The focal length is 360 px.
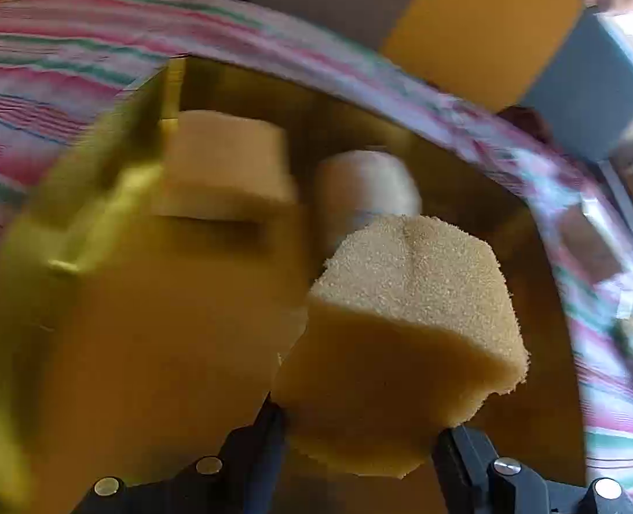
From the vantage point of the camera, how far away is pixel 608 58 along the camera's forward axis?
2.067 ft

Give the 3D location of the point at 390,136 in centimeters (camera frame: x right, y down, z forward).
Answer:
(4.8, -8.2, 22.9)

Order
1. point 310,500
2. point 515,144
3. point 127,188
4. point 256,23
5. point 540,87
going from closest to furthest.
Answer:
point 310,500
point 127,188
point 256,23
point 515,144
point 540,87

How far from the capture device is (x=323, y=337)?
0.082 meters

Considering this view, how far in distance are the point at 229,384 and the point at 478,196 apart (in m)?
0.216

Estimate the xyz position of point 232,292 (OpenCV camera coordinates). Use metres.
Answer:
(-0.043, 0.017, 0.177)

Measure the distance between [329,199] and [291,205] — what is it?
2.2cm

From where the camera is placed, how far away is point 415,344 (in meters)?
0.074

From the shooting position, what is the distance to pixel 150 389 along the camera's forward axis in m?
0.139

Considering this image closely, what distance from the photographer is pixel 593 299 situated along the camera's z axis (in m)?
0.326

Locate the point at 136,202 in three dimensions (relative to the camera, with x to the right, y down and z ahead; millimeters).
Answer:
(-103, -33, 185)

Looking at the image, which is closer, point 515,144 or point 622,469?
point 622,469

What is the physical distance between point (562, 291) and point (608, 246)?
9.02 inches

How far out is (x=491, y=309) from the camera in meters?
0.079

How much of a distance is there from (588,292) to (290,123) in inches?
14.47

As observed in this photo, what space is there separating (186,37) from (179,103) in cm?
16.1

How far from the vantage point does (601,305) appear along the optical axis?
32.9 cm

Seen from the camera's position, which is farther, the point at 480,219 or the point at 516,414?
the point at 480,219

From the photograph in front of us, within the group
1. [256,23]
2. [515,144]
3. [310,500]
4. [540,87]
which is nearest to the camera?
[310,500]

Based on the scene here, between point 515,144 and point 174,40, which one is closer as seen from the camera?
point 174,40

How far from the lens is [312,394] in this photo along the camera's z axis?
0.090 metres

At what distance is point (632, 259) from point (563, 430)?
576 mm

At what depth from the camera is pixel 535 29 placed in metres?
0.650
